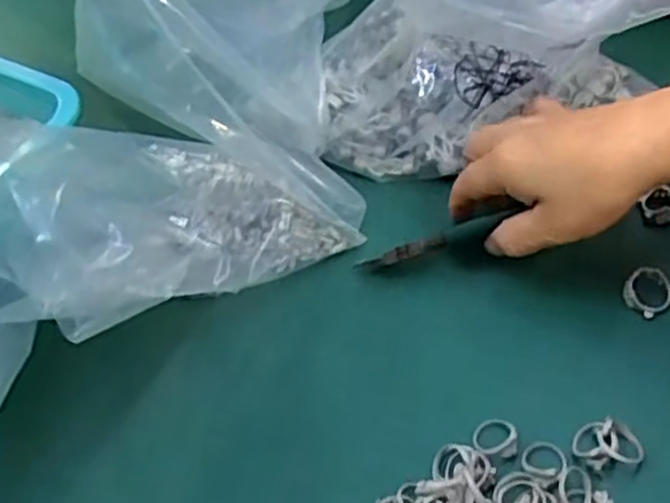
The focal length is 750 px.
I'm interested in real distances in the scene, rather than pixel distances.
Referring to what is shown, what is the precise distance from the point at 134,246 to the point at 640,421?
0.278 m

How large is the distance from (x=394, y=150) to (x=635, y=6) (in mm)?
183

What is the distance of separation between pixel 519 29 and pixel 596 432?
217 millimetres

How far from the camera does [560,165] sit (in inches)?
14.34

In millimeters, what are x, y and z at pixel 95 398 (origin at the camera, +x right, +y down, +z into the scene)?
(-126, 78, 418)

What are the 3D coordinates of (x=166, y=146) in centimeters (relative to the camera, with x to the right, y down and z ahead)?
(-10.5, -6.7, 49.1)

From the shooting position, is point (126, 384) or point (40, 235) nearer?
point (40, 235)

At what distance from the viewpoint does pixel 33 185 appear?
1.264 ft

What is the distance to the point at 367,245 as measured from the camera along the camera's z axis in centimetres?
46.7

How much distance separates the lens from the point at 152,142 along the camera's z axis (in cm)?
48.8

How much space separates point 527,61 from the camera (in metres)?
0.427

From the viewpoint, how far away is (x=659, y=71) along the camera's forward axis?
514mm

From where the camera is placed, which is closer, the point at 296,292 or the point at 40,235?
the point at 40,235

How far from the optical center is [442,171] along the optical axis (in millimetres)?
491

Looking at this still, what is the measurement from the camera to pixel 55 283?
382 mm

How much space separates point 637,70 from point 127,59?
13.36 inches

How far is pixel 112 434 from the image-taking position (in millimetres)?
407

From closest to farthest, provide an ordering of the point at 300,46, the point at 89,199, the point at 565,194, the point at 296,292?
1. the point at 565,194
2. the point at 89,199
3. the point at 296,292
4. the point at 300,46

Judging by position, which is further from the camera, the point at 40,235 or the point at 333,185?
the point at 333,185

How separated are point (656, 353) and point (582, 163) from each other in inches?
4.45

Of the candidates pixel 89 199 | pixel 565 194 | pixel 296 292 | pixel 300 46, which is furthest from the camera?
pixel 300 46

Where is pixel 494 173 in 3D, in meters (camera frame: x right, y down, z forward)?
(0.085, -0.041, 0.391)
